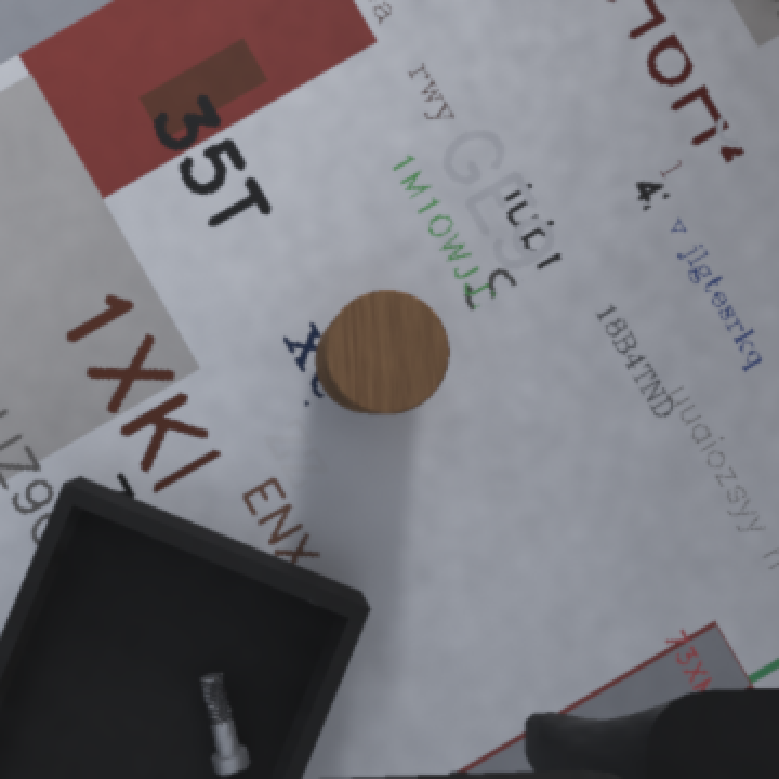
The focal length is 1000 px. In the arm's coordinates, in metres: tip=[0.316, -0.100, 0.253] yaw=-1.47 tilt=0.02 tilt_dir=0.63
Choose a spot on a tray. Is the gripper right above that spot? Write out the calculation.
Tray: at (150, 643)
Spot straight below the gripper: (261, 536)
Offset right in the image ≈ -0.040 m
Offset up in the image ≈ -0.035 m
Image right, in the arm's axes = (cos(yaw), sin(yaw)) = (cos(-1.47), sin(-1.47)) = (0.101, -0.995)
Image up, in the arm's axes = (-sin(yaw), cos(yaw)) = (0.995, 0.101)
Move = offset right × image right + offset up × image up = -0.040 × (0.101, -0.995) + (-0.035) × (0.995, 0.101) = (-0.039, 0.036) m
Target = tip + move = (0.316, -0.100) + (-0.039, 0.036) = (0.277, -0.064) m
Distance to move = √((-0.039)² + 0.036²) = 0.053 m
Lined up (within 0.02 m)? 0.053 ≥ 0.02, so no
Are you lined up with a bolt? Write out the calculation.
Bolt: at (223, 728)
Spot straight below the gripper: (261, 536)
Offset right in the image ≈ -0.014 m
Offset up in the image ≈ -0.062 m
Image right, in the arm's axes = (cos(yaw), sin(yaw)) = (cos(-1.47), sin(-1.47)) = (0.101, -0.995)
Image up, in the arm's axes = (-sin(yaw), cos(yaw)) = (0.995, 0.101)
Move = offset right × image right + offset up × image up = -0.014 × (0.101, -0.995) + (-0.062) × (0.995, 0.101) = (-0.063, 0.008) m
Target = tip + move = (0.316, -0.100) + (-0.063, 0.008) = (0.253, -0.092) m
Distance to move = √((-0.063)² + 0.008²) = 0.064 m
Lined up (within 0.02 m)? 0.064 ≥ 0.02, so no
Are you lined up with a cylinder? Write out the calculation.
Cylinder: at (384, 353)
Spot straight below the gripper: (261, 536)
Offset right in the image ≈ 0.037 m
Offset up in the image ≈ 0.061 m
Image right, in the arm's axes = (cos(yaw), sin(yaw)) = (cos(-1.47), sin(-1.47)) = (0.101, -0.995)
Image up, in the arm's axes = (-sin(yaw), cos(yaw)) = (0.995, 0.101)
Move = offset right × image right + offset up × image up = 0.037 × (0.101, -0.995) + 0.061 × (0.995, 0.101) = (0.064, -0.031) m
Target = tip + move = (0.316, -0.100) + (0.064, -0.031) = (0.380, -0.131) m
Distance to move = √(0.064² + (-0.031)²) = 0.071 m
Lined up (within 0.02 m)? 0.071 ≥ 0.02, so no
